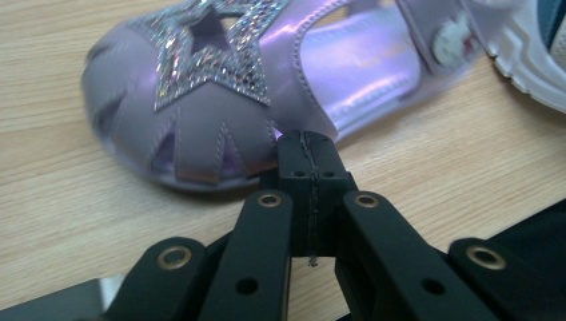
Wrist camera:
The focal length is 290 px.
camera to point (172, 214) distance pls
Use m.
about 0.112 m
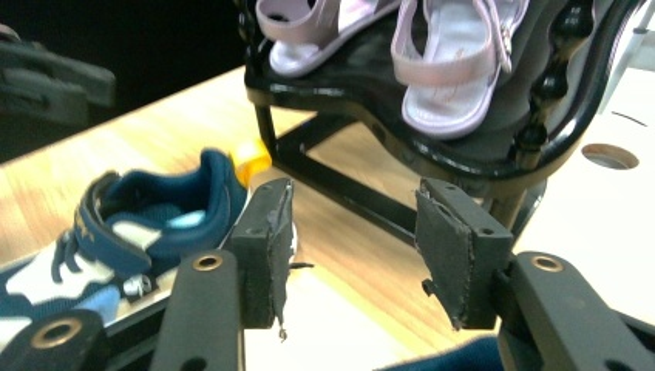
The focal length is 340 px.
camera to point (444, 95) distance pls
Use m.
about 0.213 m
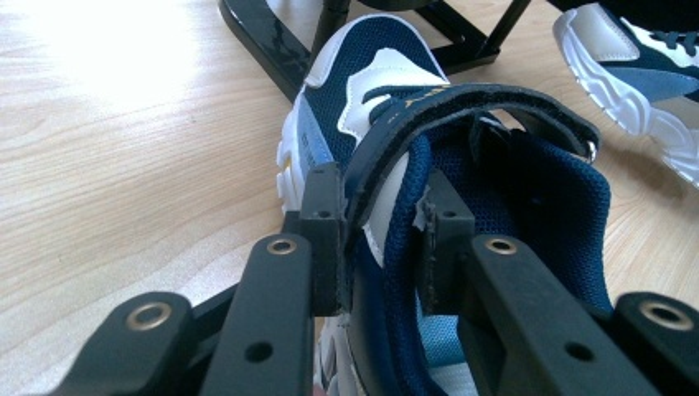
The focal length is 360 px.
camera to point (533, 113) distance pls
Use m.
about 0.087 m
